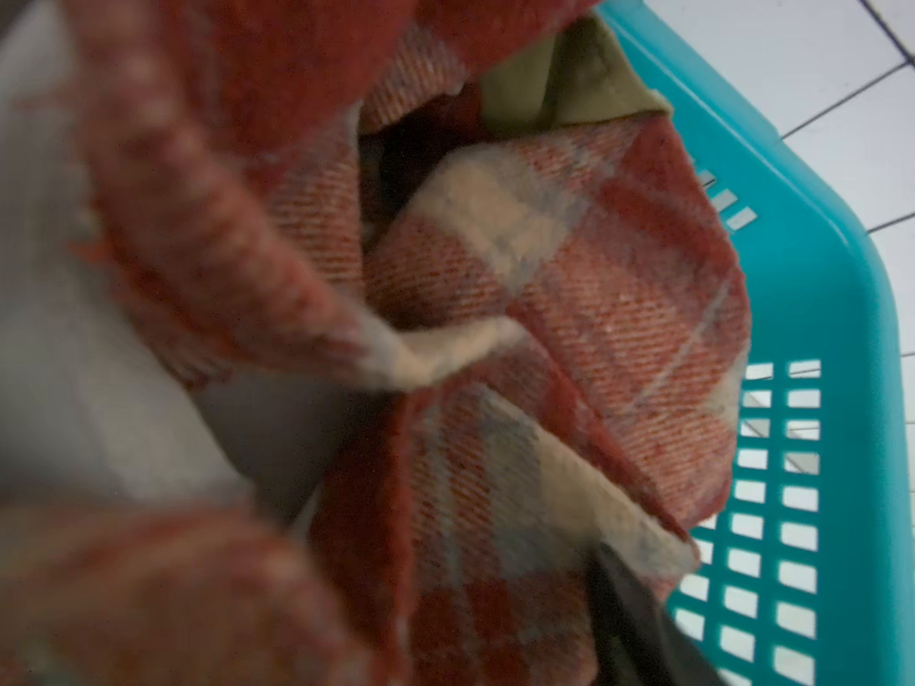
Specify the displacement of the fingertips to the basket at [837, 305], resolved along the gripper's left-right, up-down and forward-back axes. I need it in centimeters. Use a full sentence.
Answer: For the tool tip to get to the basket at [837, 305], move it 14.1cm to the right, 2.4cm up and 7.3cm forward.
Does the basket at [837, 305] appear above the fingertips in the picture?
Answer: Yes.
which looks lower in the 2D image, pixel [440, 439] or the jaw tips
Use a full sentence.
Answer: The jaw tips are lower in the 2D image.
